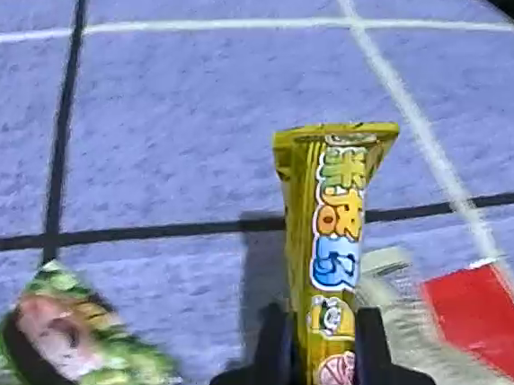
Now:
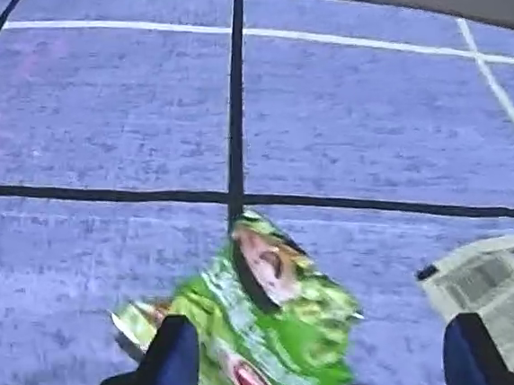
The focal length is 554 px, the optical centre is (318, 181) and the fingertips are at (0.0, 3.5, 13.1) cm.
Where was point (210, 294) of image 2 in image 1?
out of view
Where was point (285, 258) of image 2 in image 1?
[80, 323]
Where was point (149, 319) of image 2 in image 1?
out of view
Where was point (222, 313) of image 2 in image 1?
out of view
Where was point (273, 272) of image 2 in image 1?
[67, 342]
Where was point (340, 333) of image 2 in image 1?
out of view
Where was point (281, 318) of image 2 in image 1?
out of view
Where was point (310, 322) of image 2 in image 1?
out of view
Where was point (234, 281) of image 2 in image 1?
[5, 369]
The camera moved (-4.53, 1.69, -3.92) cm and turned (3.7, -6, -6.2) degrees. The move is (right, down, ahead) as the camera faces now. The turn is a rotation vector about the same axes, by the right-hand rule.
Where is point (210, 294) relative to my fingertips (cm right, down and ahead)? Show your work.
Same point in image 1: out of view, so can't triangulate
Depth: about 16.1 cm
Right of the camera = (x - centre x) * depth / focal length = (210 - 318) * 16.1 / 554 = -3.1 cm
Down from the camera = (y - centre y) * depth / focal length = (294 - 181) * 16.1 / 554 = 3.3 cm
From the fingertips = (right, down, depth) - fingertips = (-3.1, 3.3, 16.1) - (0.0, 3.5, 13.1) = (-3.1, -0.2, 3.0) cm
Would the fingertips close on that exact spot? no
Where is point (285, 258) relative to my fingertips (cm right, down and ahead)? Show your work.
Same point in image 1: (80, 323)
Lens distortion: too large to triangulate
Depth: about 18.6 cm
Right of the camera = (x - centre x) * depth / focal length = (285 - 318) * 18.6 / 554 = -1.1 cm
Down from the camera = (y - centre y) * depth / focal length = (258 - 181) * 18.6 / 554 = 2.6 cm
From the fingertips = (right, down, depth) - fingertips = (-1.1, 2.6, 18.6) - (0.0, 3.5, 13.1) = (-1.1, -0.9, 5.5) cm
Would the fingertips close on that exact spot? no
